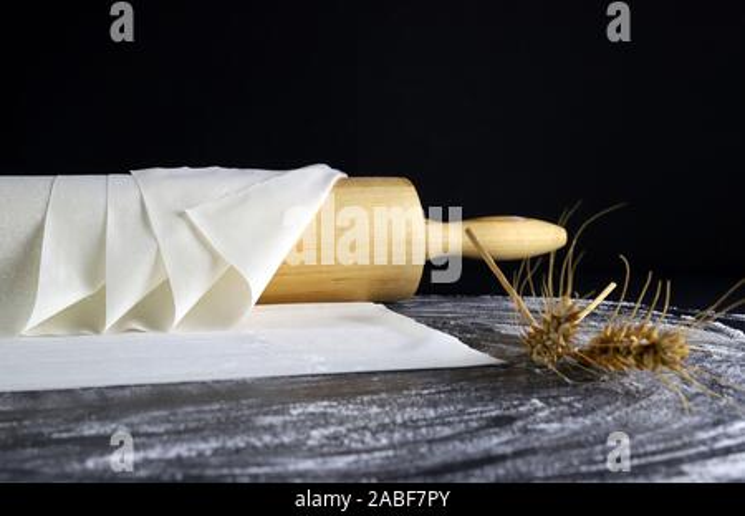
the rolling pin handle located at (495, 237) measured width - 2.6 cm
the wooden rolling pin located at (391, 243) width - 7.5 cm
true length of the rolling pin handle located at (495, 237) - 8.5 cm
